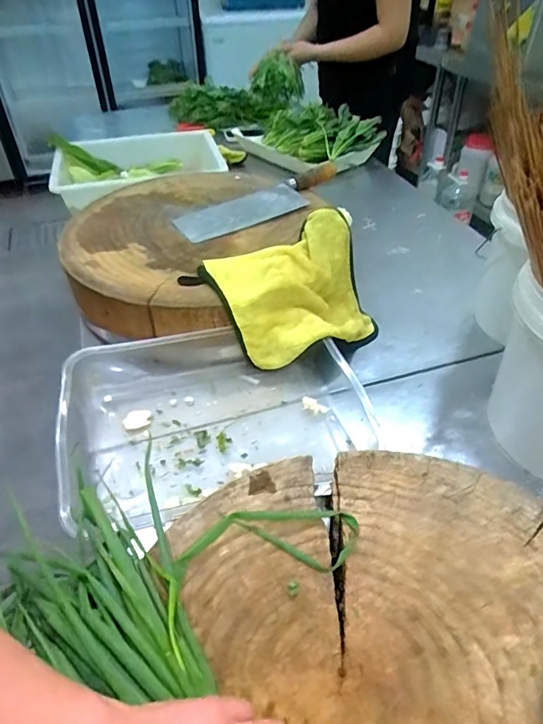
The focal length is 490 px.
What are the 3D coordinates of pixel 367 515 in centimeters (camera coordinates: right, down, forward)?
(8.2, 13.1, 42.0)

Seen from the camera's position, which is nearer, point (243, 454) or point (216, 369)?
point (243, 454)

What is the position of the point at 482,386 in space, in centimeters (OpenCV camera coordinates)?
(28.8, 3.3, 67.1)

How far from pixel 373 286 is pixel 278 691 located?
0.647m

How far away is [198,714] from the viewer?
0.863ft

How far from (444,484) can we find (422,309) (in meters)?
0.412

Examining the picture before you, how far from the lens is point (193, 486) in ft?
1.810

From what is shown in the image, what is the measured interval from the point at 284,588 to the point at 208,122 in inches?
50.31

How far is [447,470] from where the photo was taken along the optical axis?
44.7cm

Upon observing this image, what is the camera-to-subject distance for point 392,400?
645 millimetres

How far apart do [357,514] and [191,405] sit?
0.300 metres

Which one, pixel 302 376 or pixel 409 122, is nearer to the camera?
pixel 302 376

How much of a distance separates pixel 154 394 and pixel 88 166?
606 mm

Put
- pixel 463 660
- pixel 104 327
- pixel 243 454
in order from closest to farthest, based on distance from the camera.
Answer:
pixel 463 660 < pixel 243 454 < pixel 104 327

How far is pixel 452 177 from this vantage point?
206.7 centimetres

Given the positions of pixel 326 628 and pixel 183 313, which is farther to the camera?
pixel 183 313

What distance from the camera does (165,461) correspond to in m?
0.579

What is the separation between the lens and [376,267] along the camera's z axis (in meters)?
0.892

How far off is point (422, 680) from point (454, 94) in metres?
2.177

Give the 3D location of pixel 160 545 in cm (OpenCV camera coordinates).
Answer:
(-9.1, 15.1, 40.4)

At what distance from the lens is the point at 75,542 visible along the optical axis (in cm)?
46.7

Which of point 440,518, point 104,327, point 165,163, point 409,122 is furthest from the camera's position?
point 409,122

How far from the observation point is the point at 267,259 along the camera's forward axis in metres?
0.689
